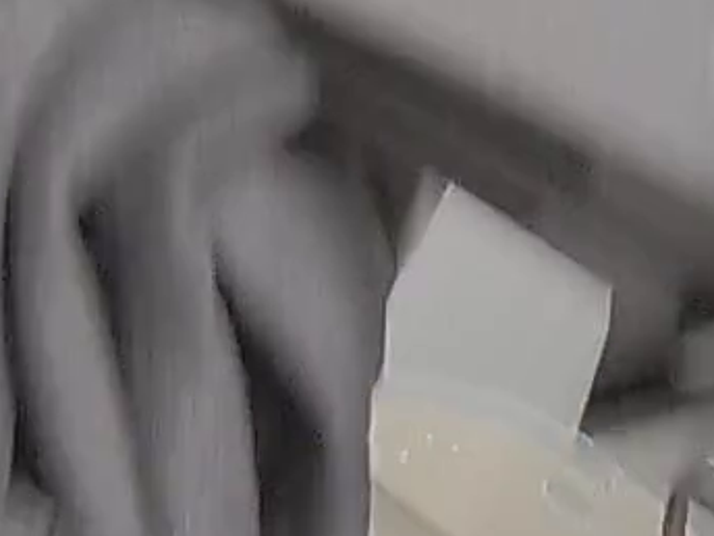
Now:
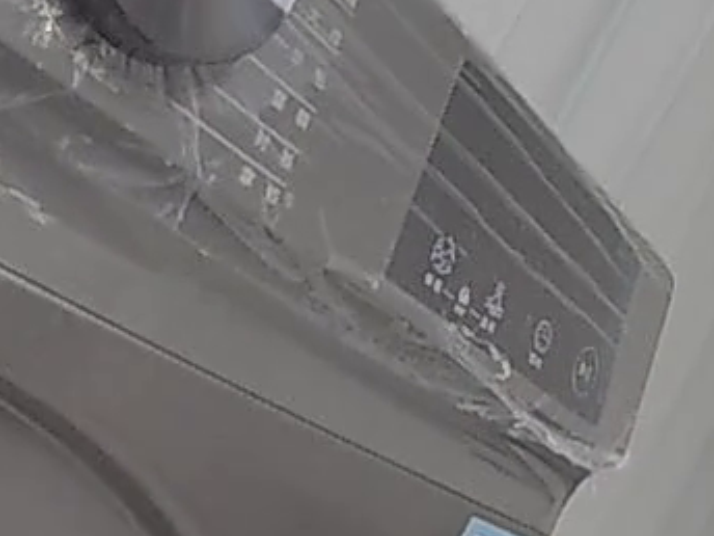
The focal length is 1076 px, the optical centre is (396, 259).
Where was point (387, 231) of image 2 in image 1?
out of view
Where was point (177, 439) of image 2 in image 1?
out of view
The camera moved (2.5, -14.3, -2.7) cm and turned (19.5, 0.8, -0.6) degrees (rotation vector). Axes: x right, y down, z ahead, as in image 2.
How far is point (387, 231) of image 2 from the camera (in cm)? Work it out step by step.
Same point in image 1: out of view, so can't triangulate
Estimated depth ≈ 30.2 cm
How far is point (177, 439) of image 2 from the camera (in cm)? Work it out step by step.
Same point in image 1: out of view, so can't triangulate
Estimated depth ≈ 27.9 cm
